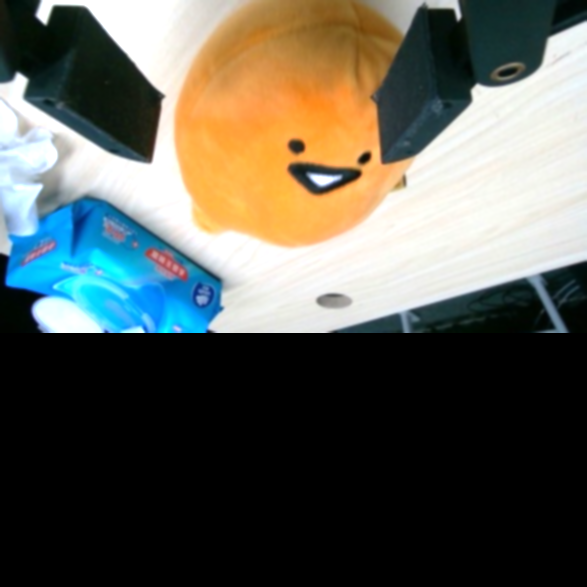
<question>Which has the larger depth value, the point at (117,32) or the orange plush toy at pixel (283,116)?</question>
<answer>The point at (117,32).</answer>
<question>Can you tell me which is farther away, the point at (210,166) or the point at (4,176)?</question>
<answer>The point at (4,176).</answer>
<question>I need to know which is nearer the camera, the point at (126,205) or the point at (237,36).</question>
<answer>The point at (237,36).</answer>
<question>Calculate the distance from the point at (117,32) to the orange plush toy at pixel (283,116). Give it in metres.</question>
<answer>0.150m.</answer>
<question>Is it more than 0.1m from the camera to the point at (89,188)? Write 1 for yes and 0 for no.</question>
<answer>1</answer>
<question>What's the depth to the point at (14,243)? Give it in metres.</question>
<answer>0.319m.</answer>
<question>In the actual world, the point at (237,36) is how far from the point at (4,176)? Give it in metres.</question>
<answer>0.236m.</answer>
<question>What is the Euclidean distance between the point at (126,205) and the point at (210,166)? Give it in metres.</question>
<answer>0.224m.</answer>
